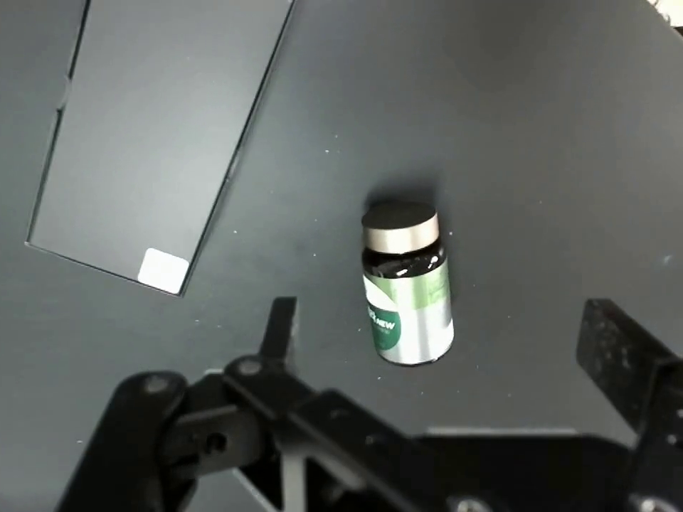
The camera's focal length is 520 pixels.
Q1. distance from camera to the spot at pixel column 267, row 89 in inches?
A1. Approximately 15 inches.

Q2. Between the spot at pixel column 38, row 30 and the spot at pixel column 611, row 485, what's the distance in inches?
A2. Just about 16 inches.

Q3. Find the difference in distance from the camera, the bottle at column 412, row 306 versus the spot at pixel column 280, row 384. Give it in inches.
A3. By about 11 inches.

